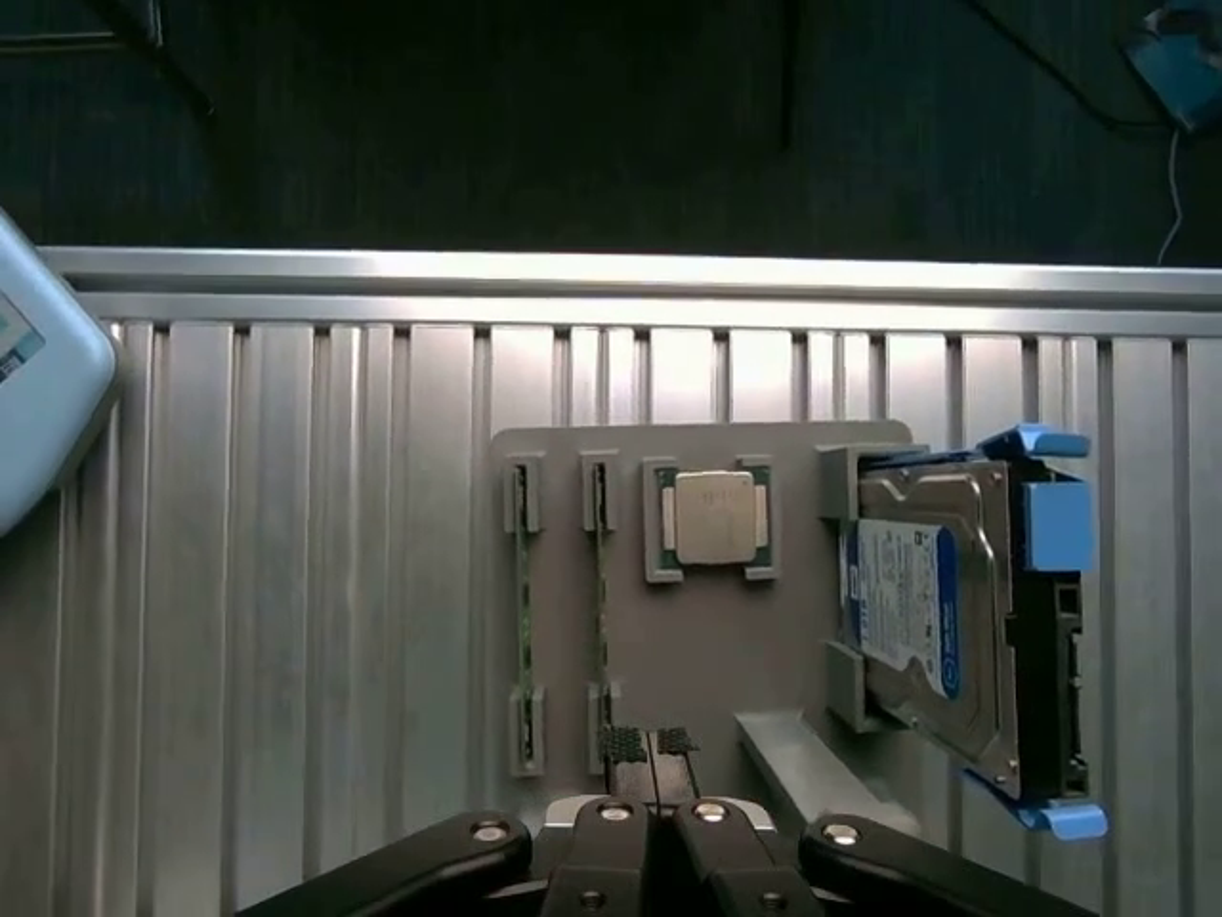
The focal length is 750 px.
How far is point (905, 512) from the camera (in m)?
0.287
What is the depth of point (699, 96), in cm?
125.5
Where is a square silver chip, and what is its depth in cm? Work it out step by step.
Position in the image: (715, 501)
Edge pixels: (716, 472), (716, 564)
Apparent span = 564 − 472 = 92 px
Physical span ≈ 4.3 cm
Distance from the camera = focal length × physical span ÷ apparent span = 750 × 4.3 ÷ 92 = 35.1 cm
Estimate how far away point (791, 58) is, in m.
1.193
